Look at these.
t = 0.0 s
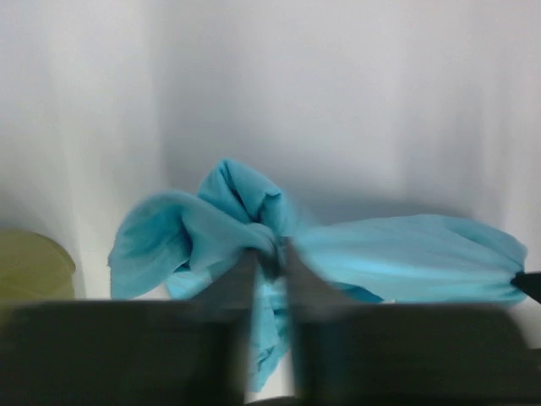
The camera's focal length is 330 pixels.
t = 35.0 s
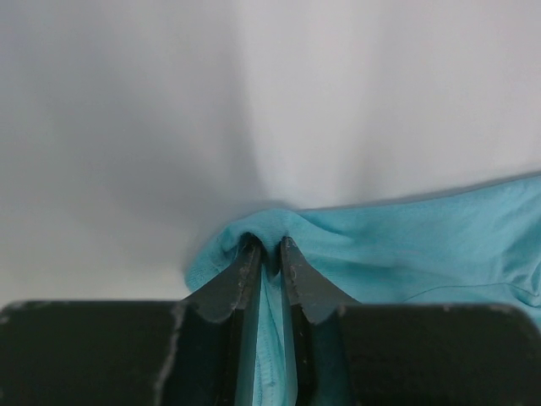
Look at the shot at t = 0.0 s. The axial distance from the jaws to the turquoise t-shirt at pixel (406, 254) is four inches.
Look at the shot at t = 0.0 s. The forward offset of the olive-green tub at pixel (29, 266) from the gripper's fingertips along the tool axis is two inches.
